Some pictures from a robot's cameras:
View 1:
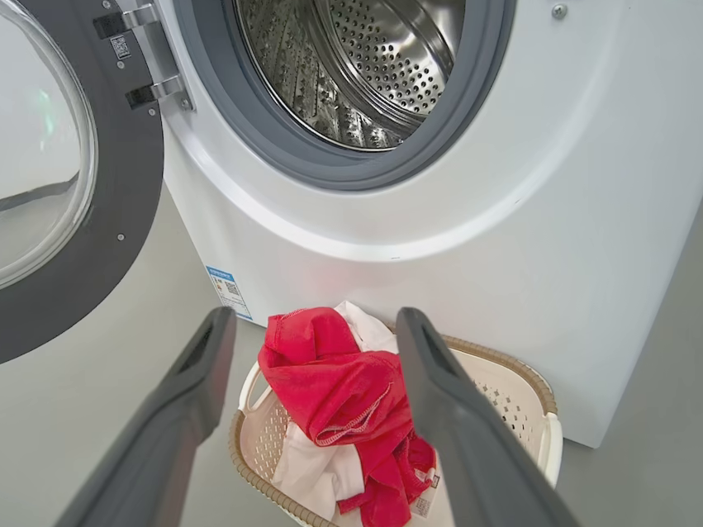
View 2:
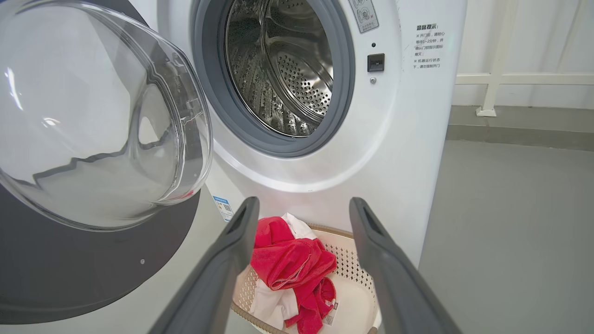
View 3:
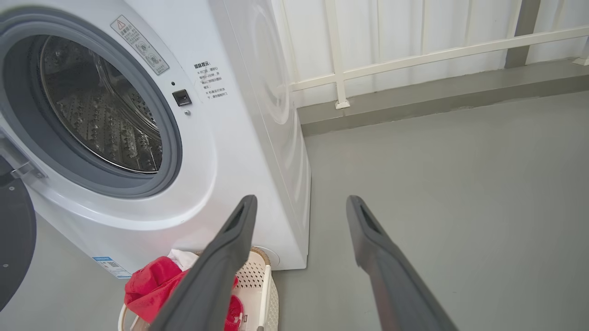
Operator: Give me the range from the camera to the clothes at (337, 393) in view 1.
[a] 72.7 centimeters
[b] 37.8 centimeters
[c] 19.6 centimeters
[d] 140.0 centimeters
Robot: [b]
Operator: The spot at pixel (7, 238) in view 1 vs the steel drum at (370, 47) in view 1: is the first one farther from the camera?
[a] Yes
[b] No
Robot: [b]
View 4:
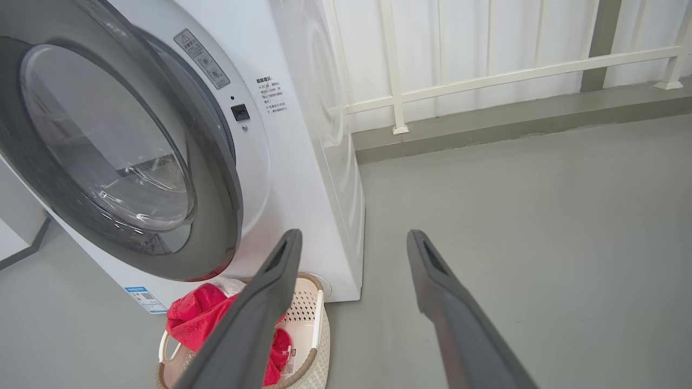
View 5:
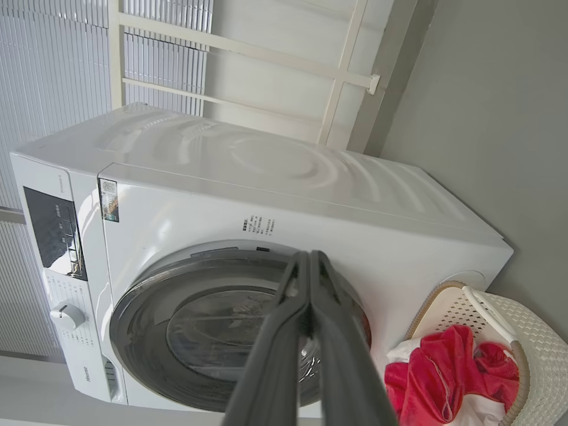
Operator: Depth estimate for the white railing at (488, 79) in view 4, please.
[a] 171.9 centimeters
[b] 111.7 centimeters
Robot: [b]
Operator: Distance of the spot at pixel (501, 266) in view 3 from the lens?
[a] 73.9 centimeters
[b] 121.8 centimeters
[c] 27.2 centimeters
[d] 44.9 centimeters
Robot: [d]
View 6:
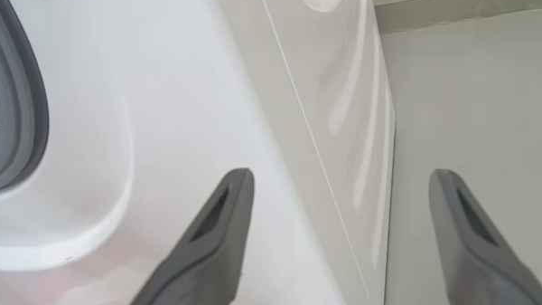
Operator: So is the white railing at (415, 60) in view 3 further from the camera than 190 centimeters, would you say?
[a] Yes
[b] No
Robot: [b]
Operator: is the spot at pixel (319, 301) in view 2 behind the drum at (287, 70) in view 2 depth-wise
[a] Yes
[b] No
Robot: [b]
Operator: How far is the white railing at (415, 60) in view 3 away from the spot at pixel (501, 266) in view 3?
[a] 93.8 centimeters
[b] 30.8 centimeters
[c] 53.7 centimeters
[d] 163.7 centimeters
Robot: [a]
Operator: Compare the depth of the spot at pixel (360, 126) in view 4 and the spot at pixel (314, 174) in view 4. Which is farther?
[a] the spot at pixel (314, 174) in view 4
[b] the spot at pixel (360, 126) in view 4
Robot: [b]
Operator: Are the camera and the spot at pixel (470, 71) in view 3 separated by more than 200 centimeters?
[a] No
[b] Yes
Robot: [a]
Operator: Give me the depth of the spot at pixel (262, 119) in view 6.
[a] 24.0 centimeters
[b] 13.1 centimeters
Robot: [a]
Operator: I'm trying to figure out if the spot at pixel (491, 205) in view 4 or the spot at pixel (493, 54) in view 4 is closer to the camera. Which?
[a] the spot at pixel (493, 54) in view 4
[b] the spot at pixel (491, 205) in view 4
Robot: [b]
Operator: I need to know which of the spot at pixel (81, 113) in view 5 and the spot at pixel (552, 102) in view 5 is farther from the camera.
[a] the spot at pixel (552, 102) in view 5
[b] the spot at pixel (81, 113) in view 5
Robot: [b]
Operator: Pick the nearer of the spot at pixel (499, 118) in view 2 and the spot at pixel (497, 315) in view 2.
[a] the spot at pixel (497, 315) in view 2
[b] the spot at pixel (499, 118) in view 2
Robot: [a]
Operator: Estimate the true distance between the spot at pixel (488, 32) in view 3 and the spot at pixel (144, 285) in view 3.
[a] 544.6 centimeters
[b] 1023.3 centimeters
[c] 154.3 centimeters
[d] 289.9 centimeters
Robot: [c]
